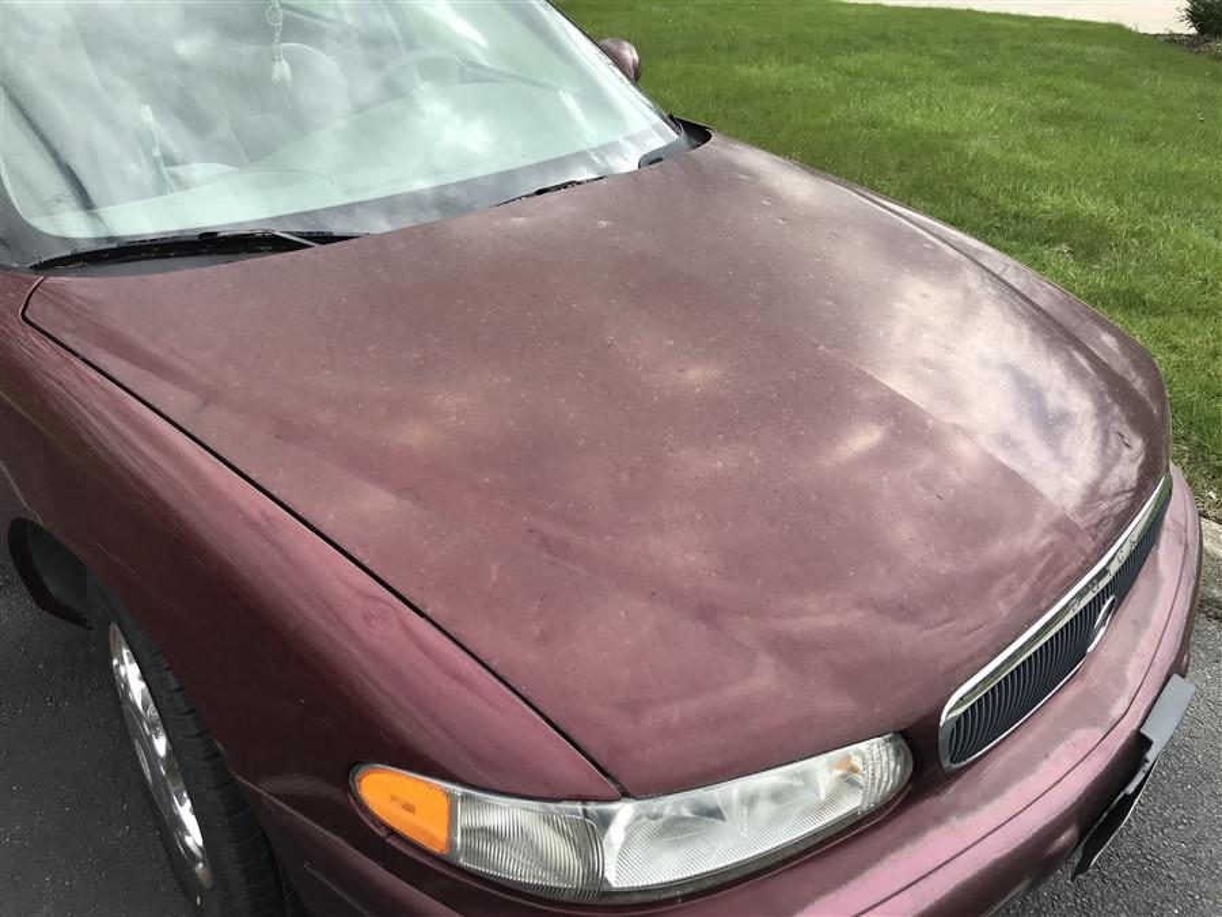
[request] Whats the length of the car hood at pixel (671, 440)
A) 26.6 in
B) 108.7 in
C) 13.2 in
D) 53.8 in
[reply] D)
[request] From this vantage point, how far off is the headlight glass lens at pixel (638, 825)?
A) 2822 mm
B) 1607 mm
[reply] B)
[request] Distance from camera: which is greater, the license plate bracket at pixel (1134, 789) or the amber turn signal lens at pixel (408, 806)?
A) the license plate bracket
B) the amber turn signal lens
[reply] A)
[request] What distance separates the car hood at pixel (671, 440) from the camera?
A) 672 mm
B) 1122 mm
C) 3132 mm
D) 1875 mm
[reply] D)
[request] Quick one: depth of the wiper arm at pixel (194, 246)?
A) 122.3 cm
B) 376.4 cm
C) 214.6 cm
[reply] C)
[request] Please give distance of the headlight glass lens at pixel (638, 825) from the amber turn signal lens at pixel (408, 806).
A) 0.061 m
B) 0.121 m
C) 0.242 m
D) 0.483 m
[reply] C)
